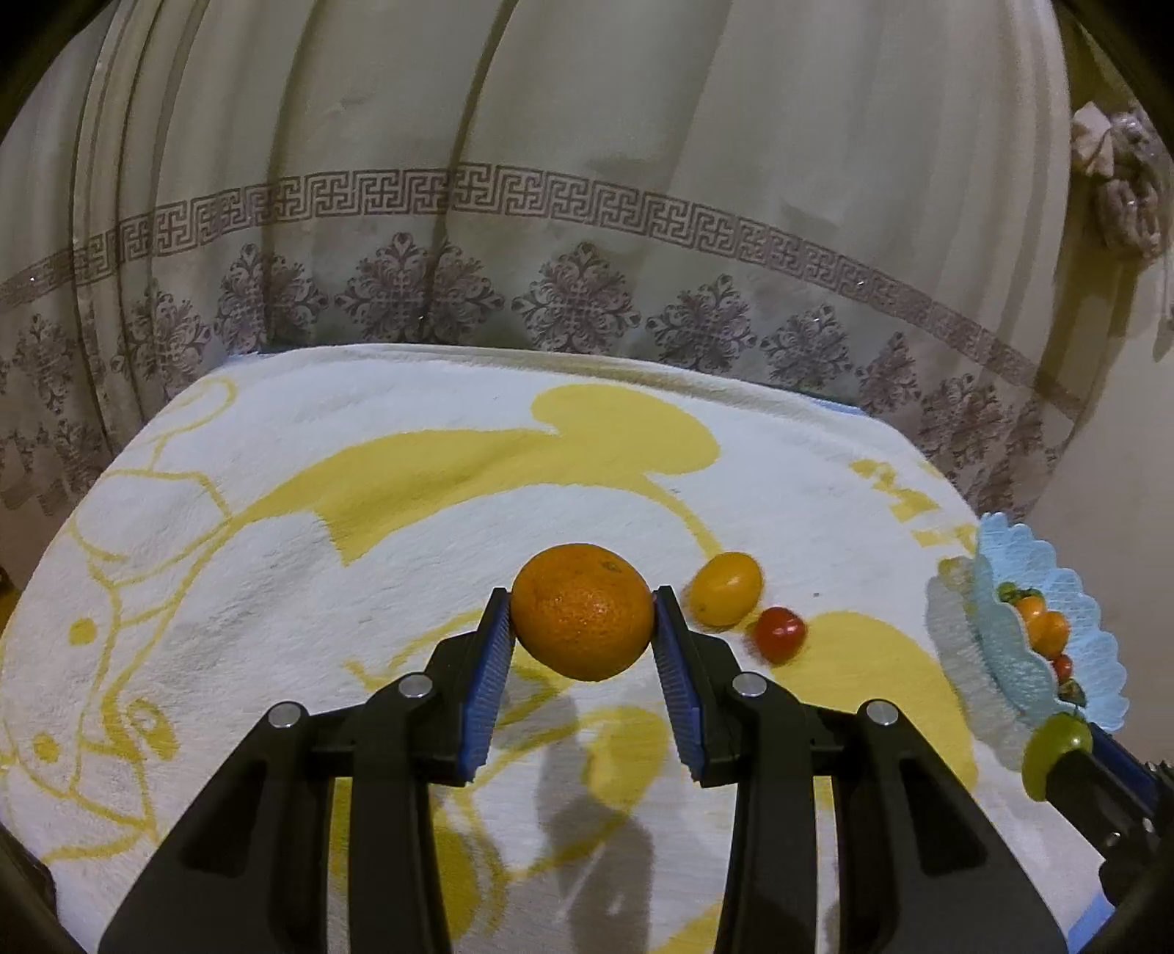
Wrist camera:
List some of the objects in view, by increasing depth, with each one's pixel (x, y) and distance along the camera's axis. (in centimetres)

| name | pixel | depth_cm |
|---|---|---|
| red cherry tomato | [778, 634] | 19.9 |
| yellow cherry tomato | [729, 586] | 20.9 |

